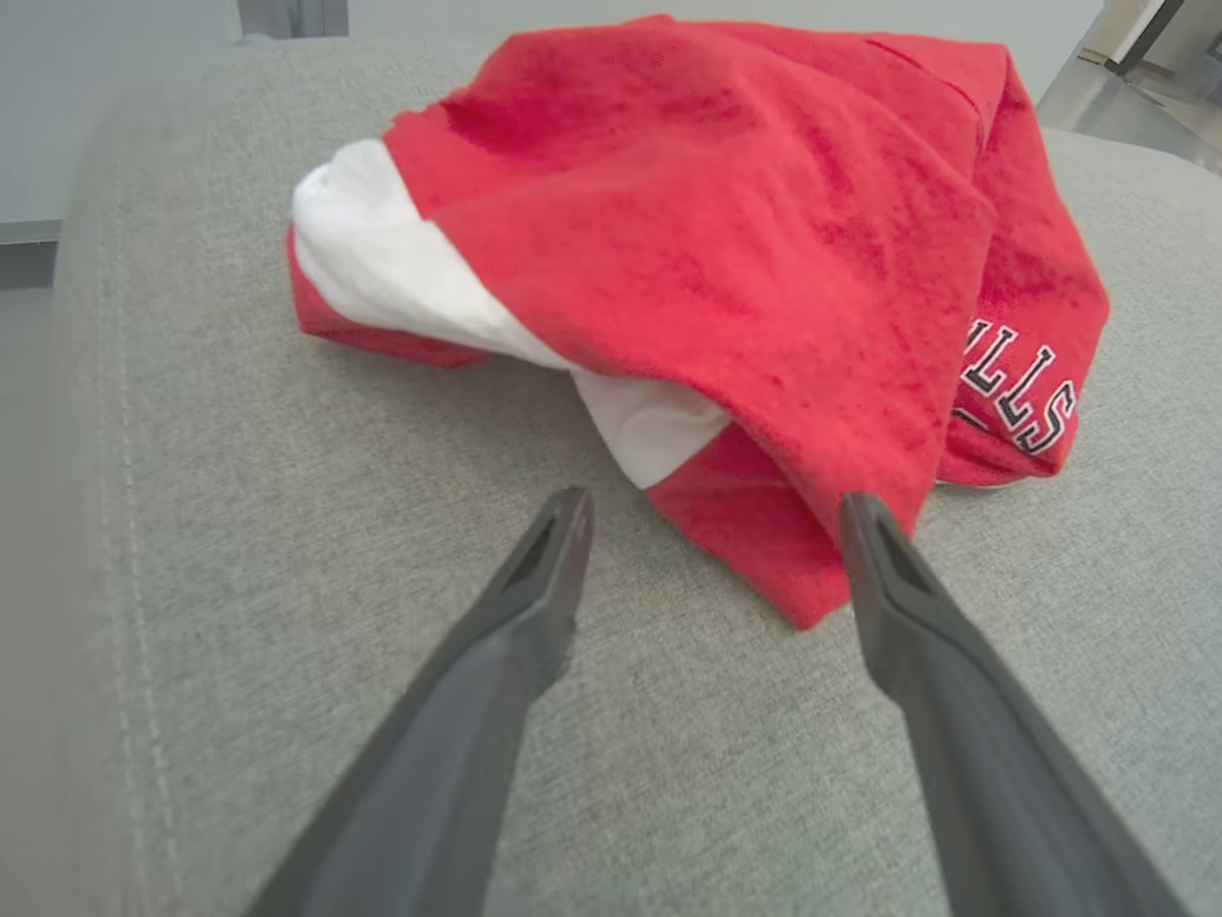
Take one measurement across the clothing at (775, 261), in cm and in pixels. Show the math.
Actual span ≈ 19.9 cm
Edge pixels: (474, 81), (1072, 440)
Apparent span = √((1072 - 474)² + (440 - 81)²) = 697 px
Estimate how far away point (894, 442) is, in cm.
14.2
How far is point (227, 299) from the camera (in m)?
0.18
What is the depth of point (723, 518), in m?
0.15
